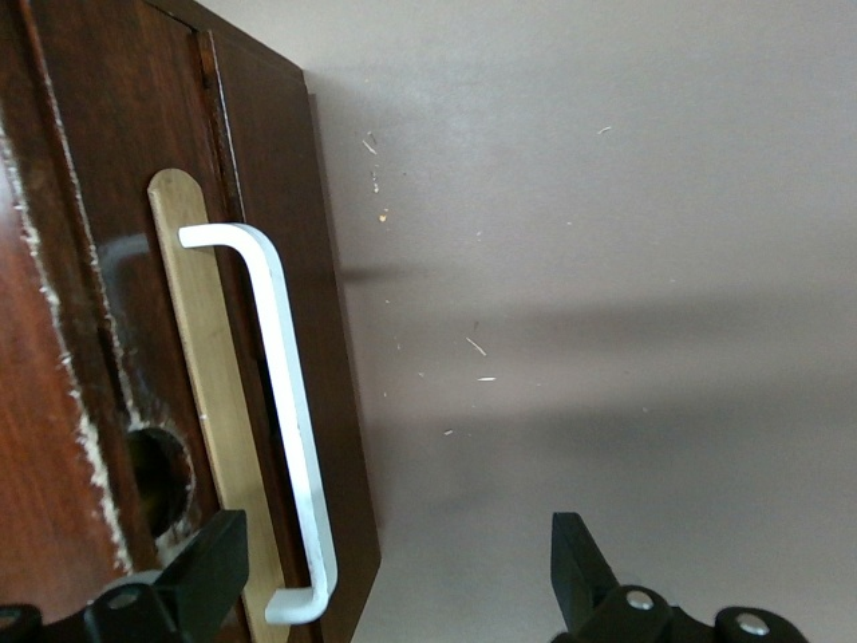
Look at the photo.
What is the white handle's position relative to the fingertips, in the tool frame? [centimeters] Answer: 4.9 centimeters left; 5.9 centimeters down; 4.7 centimeters forward
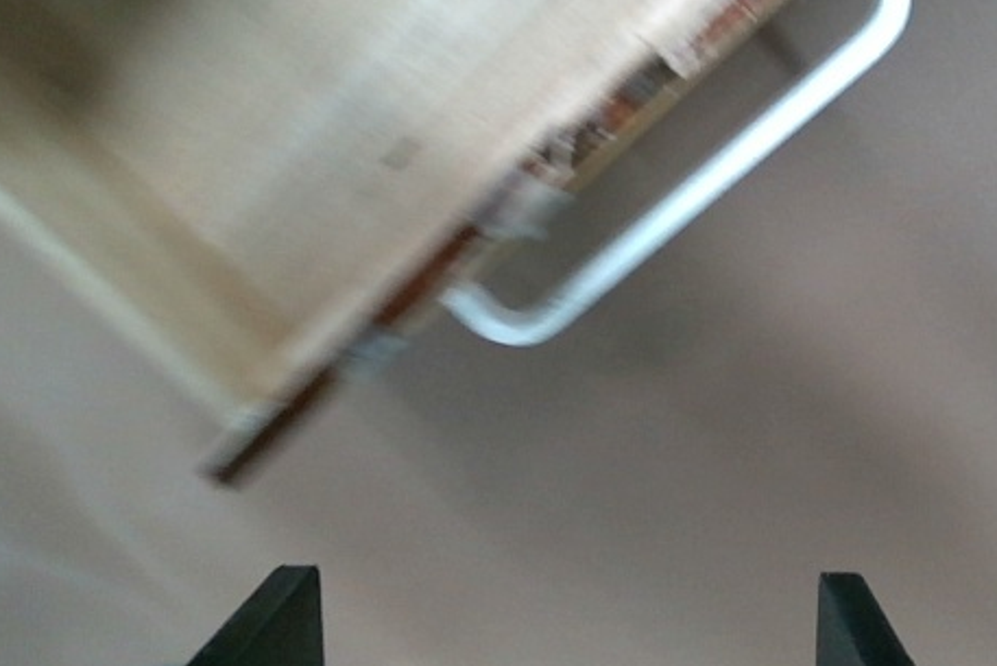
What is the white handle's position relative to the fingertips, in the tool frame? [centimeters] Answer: 2.7 centimeters left; 3.5 centimeters up; 11.5 centimeters forward
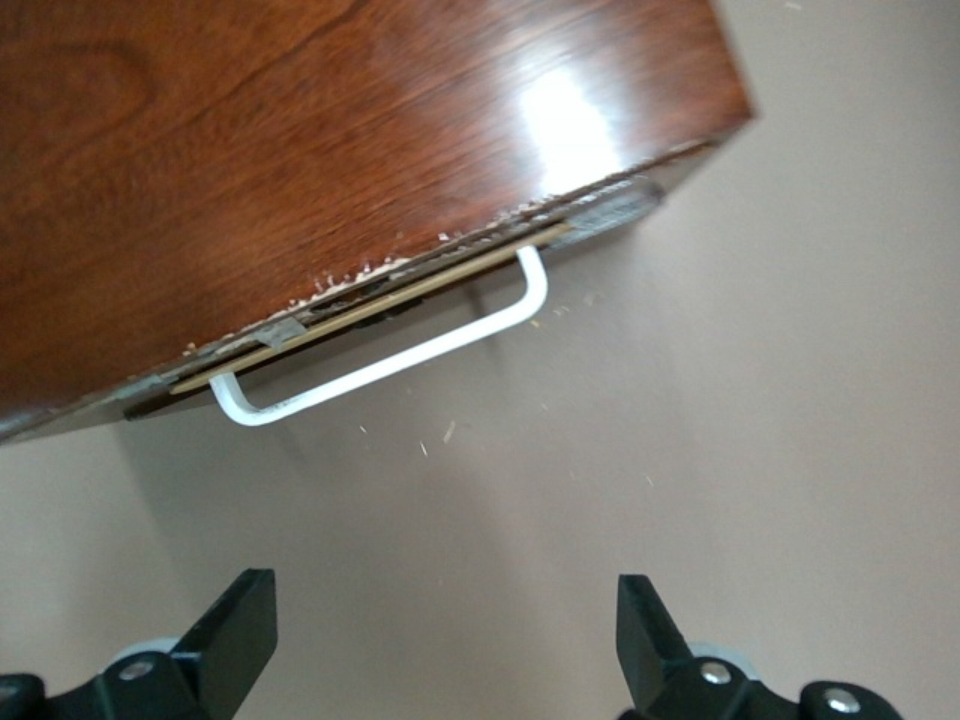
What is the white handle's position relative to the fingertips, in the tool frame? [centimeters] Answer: 11.0 centimeters left; 3.7 centimeters up; 11.5 centimeters forward
